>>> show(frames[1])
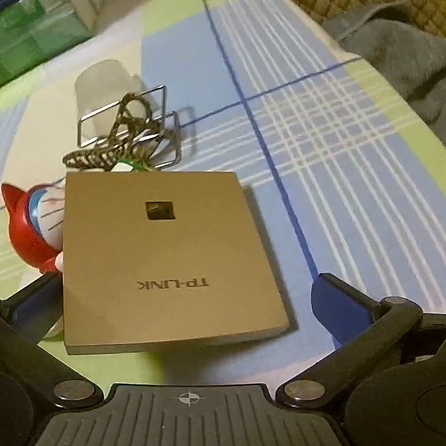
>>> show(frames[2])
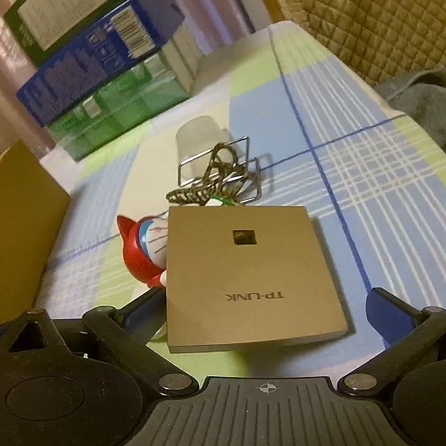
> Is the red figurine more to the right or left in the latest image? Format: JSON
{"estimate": "left"}
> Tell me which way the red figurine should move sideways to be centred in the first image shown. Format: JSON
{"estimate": "right"}
